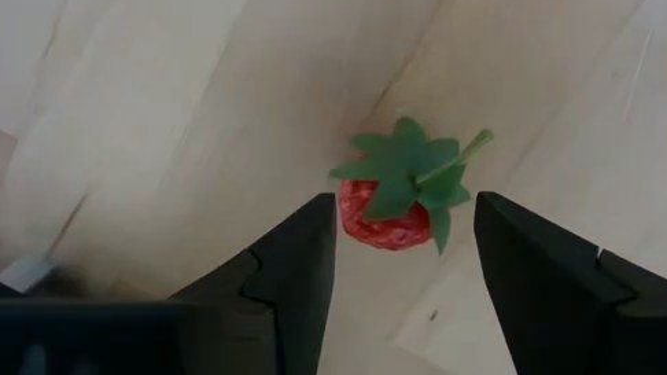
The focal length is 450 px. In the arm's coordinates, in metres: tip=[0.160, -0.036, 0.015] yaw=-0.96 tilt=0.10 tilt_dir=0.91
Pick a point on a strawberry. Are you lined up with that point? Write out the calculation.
Strawberry: pixel (389, 202)
Going straight down, the gripper lands at: (395, 206)
Offset right in the image ≈ -0.002 m
Offset up in the image ≈ 0.000 m
Image right, in the arm's axes = (cos(yaw), sin(yaw)) = (cos(-0.96), sin(-0.96)) = (0.574, -0.819)
Image up, in the arm's axes = (-sin(yaw), cos(yaw)) = (0.819, 0.574)
Move = offset right · image right + offset up · image up = -0.002 · (0.574, -0.819) + 0.000 · (0.819, 0.574) = (-0.001, 0.002) m
Goal = tip + move = (0.160, -0.036) + (-0.001, 0.002) = (0.159, -0.034) m
Distance to move = √((-0.001)² + 0.002²) = 0.002 m
Lined up (within 0.02 m)? 0.002 < 0.02, so yes
